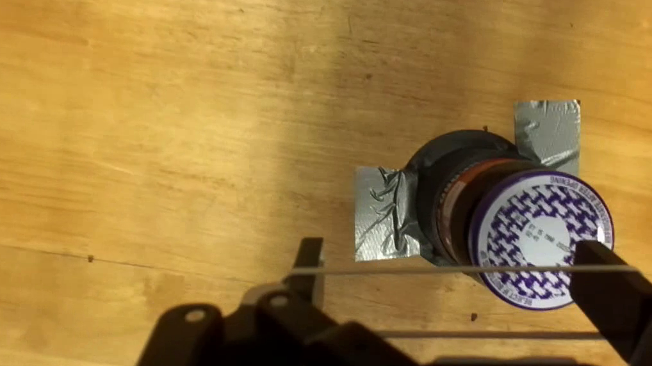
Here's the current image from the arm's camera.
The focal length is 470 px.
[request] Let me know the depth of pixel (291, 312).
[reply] 10.6 centimeters
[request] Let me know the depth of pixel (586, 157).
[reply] 33.8 centimeters
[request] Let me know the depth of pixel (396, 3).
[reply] 33.3 centimeters
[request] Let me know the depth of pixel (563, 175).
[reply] 21.6 centimeters
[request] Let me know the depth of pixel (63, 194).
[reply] 35.9 centimeters
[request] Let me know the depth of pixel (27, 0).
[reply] 34.5 centimeters
